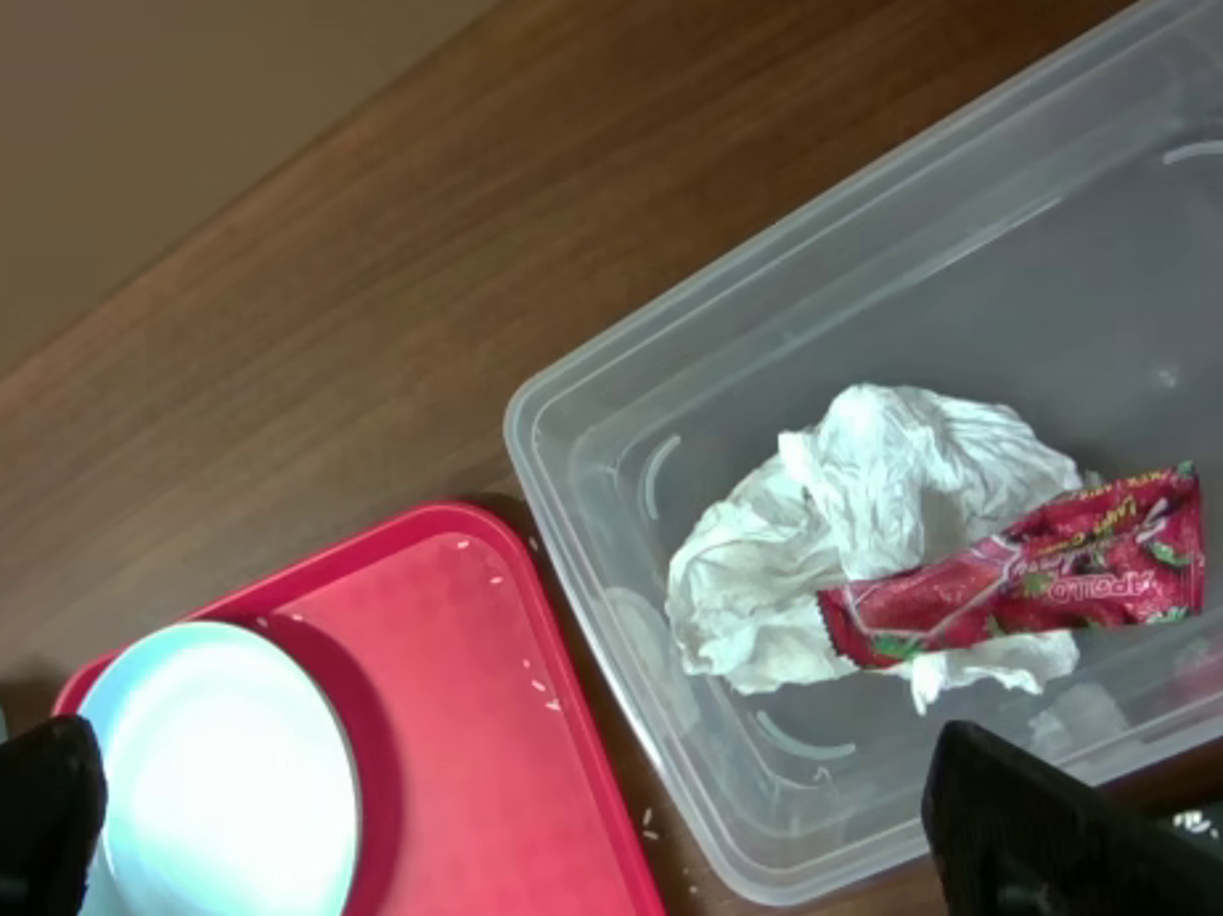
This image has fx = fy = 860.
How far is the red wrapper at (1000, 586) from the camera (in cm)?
29.8
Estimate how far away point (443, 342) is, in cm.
44.2
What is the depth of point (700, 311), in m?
0.299
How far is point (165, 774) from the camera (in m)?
0.452
